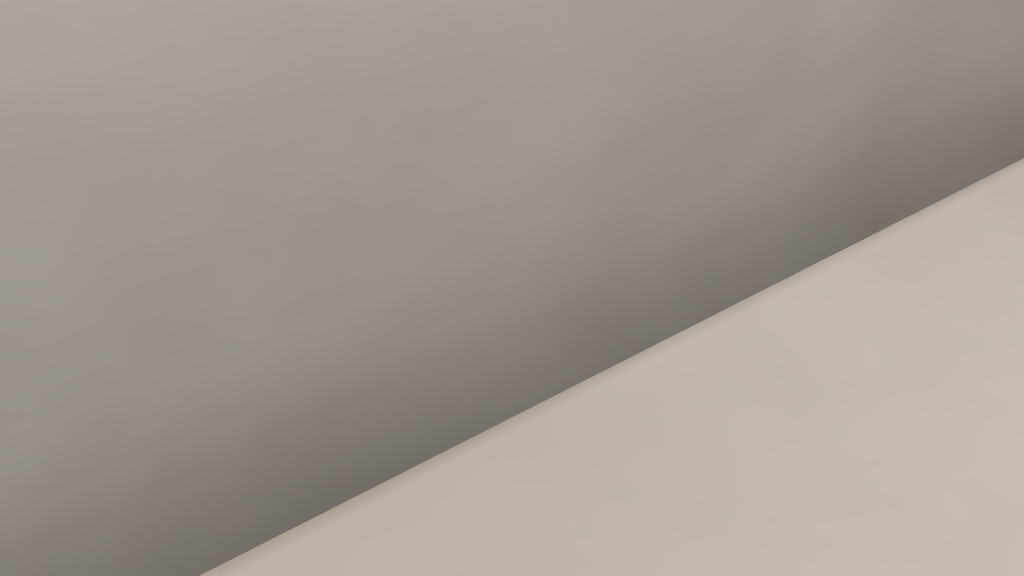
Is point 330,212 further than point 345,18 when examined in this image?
Yes

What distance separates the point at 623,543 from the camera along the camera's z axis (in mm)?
172

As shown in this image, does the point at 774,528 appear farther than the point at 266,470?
No

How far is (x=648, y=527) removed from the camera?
17.5cm

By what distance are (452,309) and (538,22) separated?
190 millimetres

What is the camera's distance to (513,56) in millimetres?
519

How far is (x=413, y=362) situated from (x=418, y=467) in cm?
38.1

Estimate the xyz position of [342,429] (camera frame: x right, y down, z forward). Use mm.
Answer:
(-111, 92, 565)

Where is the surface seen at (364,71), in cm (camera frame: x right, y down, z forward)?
(-8.0, -11.8, 47.1)

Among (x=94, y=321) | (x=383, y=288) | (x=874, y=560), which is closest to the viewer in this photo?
(x=874, y=560)

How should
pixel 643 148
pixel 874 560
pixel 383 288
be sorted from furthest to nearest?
pixel 643 148, pixel 383 288, pixel 874 560

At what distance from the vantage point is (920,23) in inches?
28.68

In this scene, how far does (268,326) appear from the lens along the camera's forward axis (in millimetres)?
503

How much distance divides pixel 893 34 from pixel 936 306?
569 millimetres

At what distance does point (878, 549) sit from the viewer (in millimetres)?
165

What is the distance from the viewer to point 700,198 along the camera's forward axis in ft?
2.186

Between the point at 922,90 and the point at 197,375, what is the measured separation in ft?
2.139

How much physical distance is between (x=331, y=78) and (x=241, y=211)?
0.086 metres

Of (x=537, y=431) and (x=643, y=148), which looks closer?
(x=537, y=431)

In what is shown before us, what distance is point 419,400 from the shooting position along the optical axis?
0.592 m

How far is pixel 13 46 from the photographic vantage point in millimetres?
376

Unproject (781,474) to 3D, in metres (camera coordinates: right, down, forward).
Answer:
(0.057, 0.039, 0.183)

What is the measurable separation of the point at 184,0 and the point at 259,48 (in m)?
0.042
